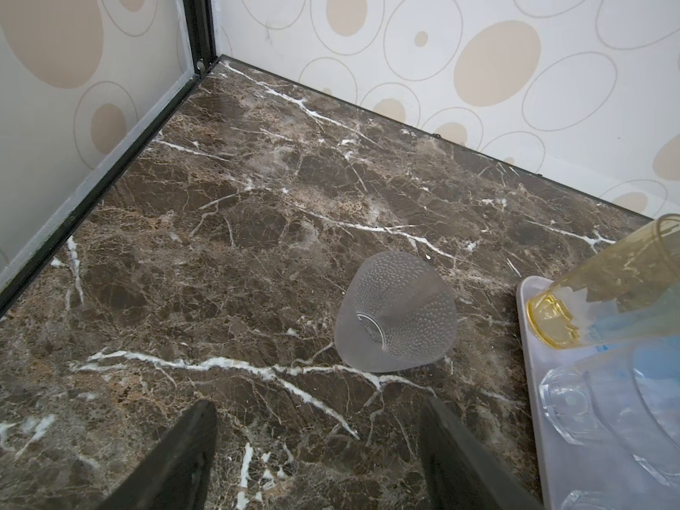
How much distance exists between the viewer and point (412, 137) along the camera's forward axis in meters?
0.459

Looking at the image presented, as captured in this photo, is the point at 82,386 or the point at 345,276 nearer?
the point at 82,386

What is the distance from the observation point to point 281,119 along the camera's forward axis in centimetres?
40.3

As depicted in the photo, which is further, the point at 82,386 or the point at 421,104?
the point at 421,104

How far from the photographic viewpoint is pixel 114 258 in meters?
0.254

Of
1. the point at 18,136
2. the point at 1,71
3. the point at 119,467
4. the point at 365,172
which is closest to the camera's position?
the point at 119,467

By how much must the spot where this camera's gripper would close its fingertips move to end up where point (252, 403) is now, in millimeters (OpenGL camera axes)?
(-65, -65, -139)

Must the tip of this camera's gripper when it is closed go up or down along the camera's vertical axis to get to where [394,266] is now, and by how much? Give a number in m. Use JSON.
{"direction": "up", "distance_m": 0.043}

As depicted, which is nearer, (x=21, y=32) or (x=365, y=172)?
(x=21, y=32)

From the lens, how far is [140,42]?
0.347m

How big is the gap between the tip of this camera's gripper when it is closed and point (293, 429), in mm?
164

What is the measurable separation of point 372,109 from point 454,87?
0.419 ft

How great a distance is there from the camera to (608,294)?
0.866 feet

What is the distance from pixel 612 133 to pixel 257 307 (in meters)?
0.574

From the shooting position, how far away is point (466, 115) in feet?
1.588

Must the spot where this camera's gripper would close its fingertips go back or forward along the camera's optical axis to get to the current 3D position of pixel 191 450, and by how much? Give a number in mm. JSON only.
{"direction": "back", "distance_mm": 20}

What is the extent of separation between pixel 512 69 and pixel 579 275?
0.297 metres

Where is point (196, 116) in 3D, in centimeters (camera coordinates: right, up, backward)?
(-19.2, 17.1, -36.3)

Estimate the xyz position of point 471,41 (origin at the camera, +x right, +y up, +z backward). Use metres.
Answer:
(0.178, 0.274, -0.409)

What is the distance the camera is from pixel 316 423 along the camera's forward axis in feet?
0.784

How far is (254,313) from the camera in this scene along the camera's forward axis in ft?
0.874

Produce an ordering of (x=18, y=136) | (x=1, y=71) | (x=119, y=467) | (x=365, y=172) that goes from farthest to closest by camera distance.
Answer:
(x=365, y=172) > (x=18, y=136) > (x=1, y=71) > (x=119, y=467)

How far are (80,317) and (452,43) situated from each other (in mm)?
532

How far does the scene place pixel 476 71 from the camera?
1.428 feet

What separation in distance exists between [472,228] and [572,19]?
261mm

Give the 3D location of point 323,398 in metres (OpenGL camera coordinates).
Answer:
(-0.016, -0.117, -0.249)

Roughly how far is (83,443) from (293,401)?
0.154m
